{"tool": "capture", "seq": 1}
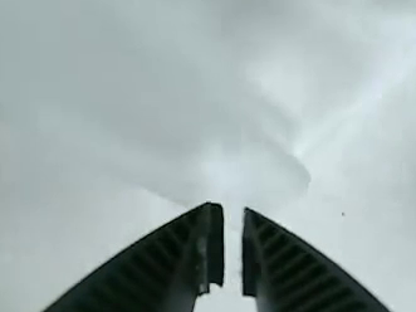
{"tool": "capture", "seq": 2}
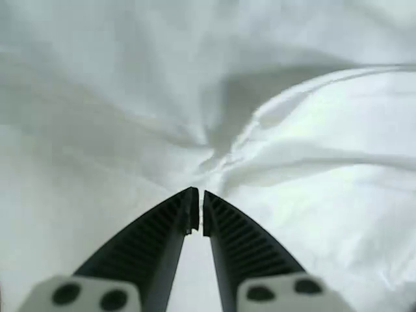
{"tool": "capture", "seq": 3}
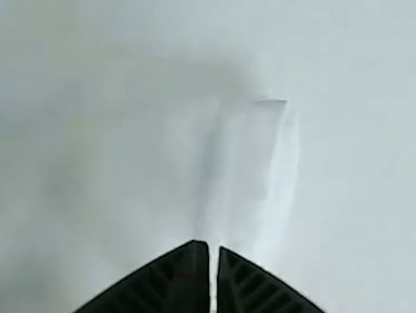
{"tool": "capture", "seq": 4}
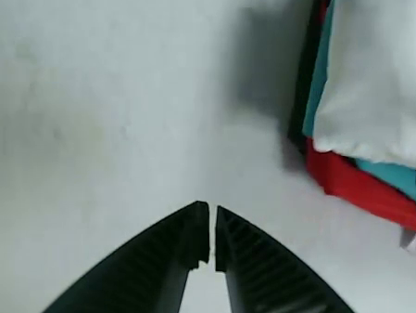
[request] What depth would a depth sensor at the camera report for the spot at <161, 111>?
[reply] around 24.8 cm
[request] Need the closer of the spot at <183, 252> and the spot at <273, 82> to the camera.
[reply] the spot at <183, 252>
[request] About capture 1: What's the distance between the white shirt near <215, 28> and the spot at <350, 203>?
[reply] around 6.4 cm
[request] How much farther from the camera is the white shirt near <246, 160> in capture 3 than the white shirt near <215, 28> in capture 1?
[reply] 6.1 cm
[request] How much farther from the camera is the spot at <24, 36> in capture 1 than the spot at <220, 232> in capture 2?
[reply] 4.9 cm
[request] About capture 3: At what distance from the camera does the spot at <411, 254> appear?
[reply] around 20.2 cm
